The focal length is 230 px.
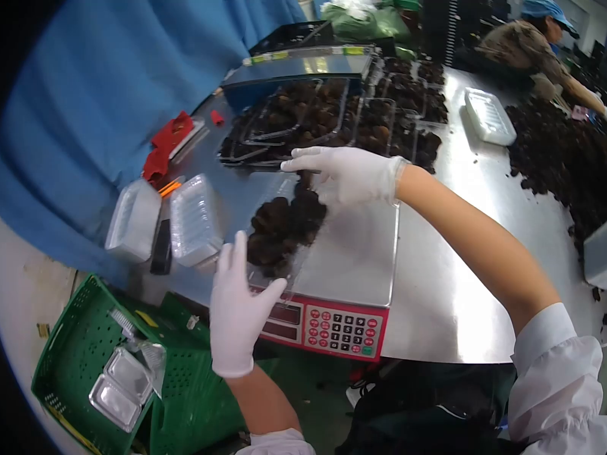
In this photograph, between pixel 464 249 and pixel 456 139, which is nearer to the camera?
pixel 464 249

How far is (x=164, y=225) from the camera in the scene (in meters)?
0.64

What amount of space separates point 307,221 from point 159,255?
50.8cm

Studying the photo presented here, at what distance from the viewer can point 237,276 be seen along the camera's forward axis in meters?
0.27

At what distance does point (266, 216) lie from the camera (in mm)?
356

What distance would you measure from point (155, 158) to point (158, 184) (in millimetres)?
117

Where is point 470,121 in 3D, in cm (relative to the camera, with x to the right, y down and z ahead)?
(49.8, -33.5, 52.5)

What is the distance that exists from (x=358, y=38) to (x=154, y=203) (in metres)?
2.14

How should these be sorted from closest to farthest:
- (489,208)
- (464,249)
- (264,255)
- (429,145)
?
(464,249) < (264,255) < (489,208) < (429,145)

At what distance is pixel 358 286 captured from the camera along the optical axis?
1.048 ft

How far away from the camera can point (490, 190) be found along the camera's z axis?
0.42m

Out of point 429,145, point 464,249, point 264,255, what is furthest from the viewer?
point 429,145

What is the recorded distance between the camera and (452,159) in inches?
19.02

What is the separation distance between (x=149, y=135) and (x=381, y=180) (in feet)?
3.06

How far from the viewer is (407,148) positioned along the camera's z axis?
47.0 cm

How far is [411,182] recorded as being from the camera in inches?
8.56

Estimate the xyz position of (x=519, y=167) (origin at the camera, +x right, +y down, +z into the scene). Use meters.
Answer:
(0.586, -0.174, 0.420)

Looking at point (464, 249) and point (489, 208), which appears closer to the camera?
point (464, 249)

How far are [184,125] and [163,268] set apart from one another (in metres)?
0.60

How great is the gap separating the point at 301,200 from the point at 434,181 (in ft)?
0.75

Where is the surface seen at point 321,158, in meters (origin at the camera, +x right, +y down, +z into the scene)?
(0.020, -0.083, 0.272)

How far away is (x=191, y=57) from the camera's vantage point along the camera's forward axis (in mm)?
775

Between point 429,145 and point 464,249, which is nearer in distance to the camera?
point 464,249
